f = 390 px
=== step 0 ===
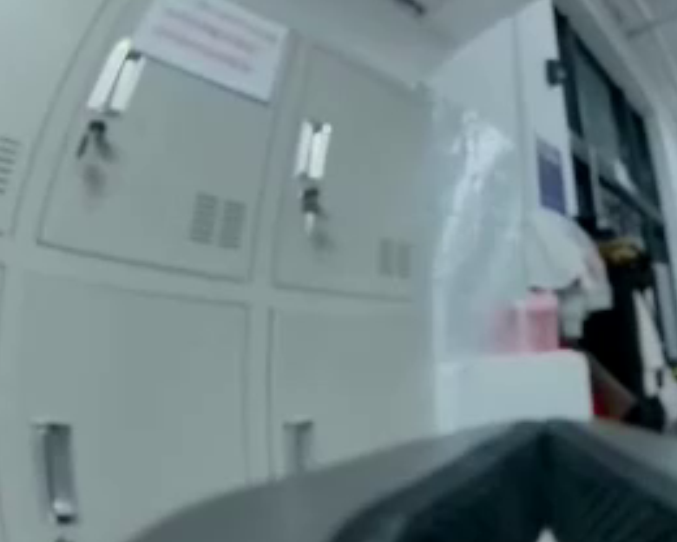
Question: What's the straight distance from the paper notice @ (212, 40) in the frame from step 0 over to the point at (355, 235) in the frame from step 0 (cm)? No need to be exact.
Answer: ~37 centimeters

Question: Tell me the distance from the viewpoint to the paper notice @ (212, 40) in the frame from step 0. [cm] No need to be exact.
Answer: ~57 centimeters

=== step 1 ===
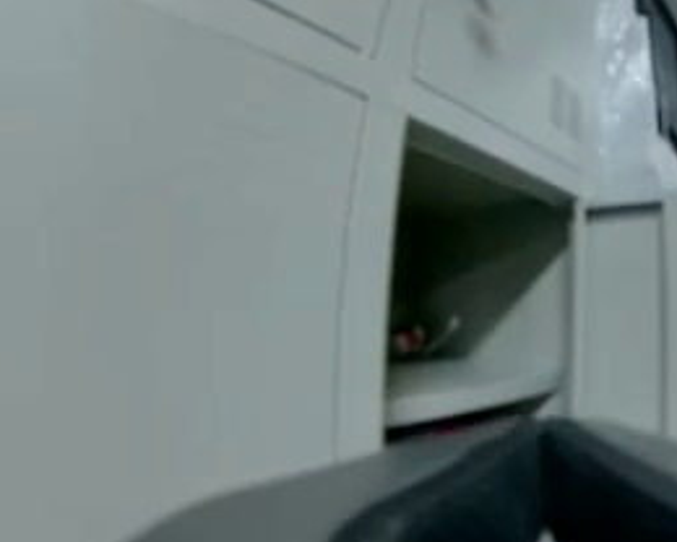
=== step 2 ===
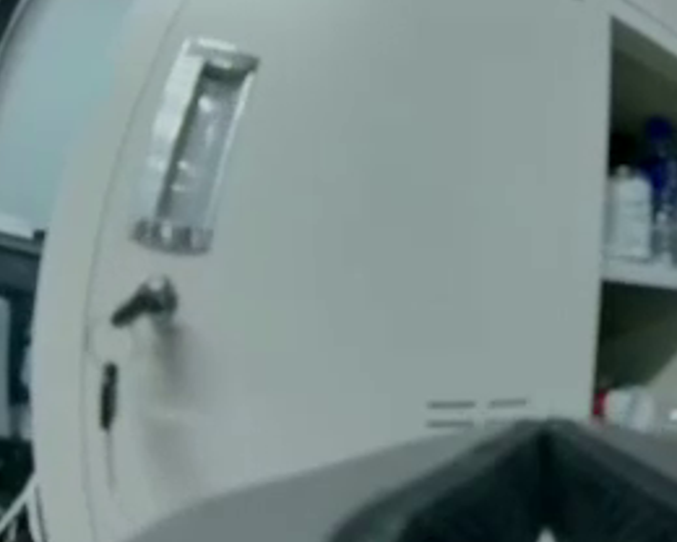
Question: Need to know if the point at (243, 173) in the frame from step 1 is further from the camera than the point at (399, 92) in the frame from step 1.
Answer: No

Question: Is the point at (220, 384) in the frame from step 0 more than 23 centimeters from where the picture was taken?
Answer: Yes

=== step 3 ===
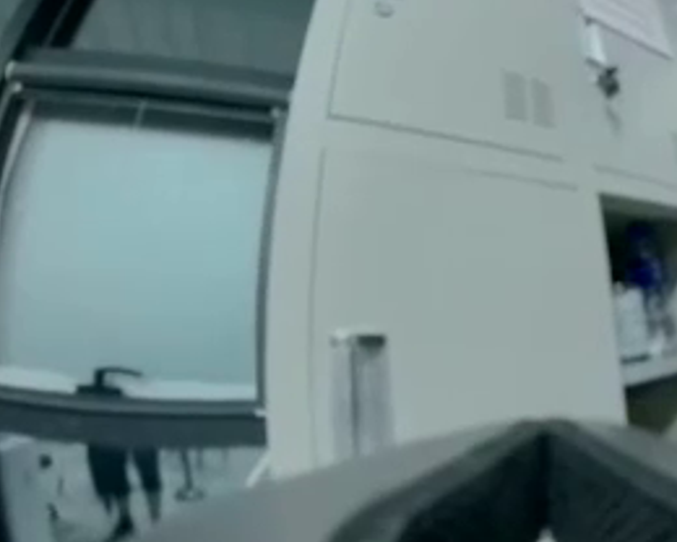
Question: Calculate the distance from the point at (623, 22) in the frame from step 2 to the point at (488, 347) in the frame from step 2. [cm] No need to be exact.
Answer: ~30 centimeters

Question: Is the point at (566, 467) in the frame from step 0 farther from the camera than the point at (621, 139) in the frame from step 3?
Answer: No

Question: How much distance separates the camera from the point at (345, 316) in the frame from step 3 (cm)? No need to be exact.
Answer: ~30 centimeters

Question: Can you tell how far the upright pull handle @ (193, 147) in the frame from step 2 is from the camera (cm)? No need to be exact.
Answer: ~21 centimeters

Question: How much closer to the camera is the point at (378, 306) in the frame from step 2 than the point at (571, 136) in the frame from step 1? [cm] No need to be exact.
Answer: 15 centimeters

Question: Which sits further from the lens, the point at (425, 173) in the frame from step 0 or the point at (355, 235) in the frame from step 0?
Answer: The point at (425, 173) in the frame from step 0

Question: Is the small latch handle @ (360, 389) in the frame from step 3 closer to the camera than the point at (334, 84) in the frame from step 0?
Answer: Yes

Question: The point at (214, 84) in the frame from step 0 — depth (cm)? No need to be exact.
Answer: ~57 centimeters

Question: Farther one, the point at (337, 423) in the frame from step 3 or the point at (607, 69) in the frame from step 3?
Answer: The point at (607, 69) in the frame from step 3

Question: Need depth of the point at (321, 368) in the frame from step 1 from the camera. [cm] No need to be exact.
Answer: ~24 centimeters

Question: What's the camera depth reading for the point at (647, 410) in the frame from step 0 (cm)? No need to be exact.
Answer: ~118 centimeters

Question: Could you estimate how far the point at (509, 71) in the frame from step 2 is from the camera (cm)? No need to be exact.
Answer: ~22 centimeters

